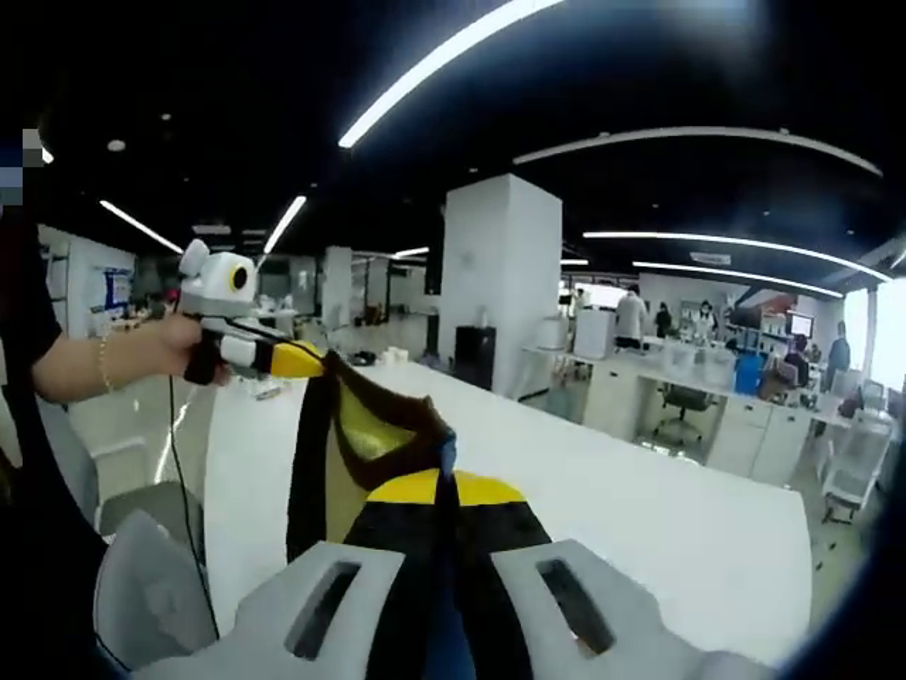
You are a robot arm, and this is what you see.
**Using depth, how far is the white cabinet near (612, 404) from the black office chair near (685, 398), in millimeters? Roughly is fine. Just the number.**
1062

